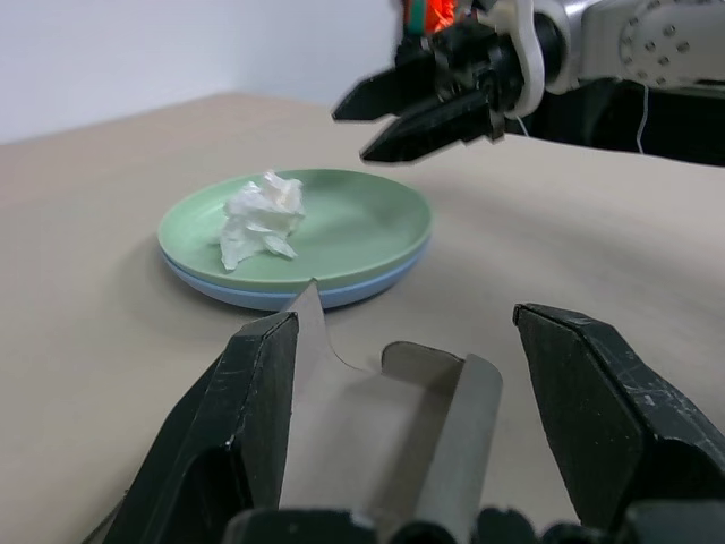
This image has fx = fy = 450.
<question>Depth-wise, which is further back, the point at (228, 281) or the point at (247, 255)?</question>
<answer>the point at (247, 255)</answer>
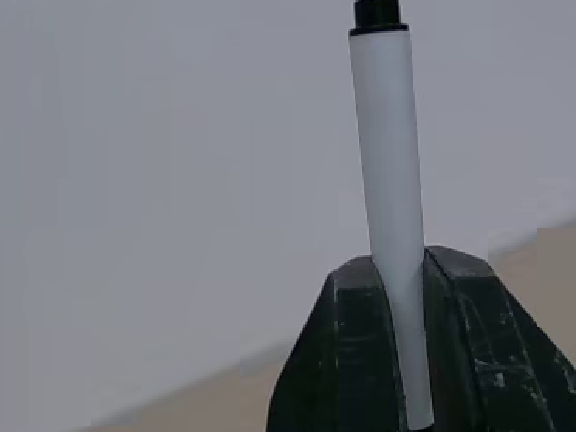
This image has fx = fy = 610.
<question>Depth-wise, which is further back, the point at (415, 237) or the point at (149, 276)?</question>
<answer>the point at (149, 276)</answer>
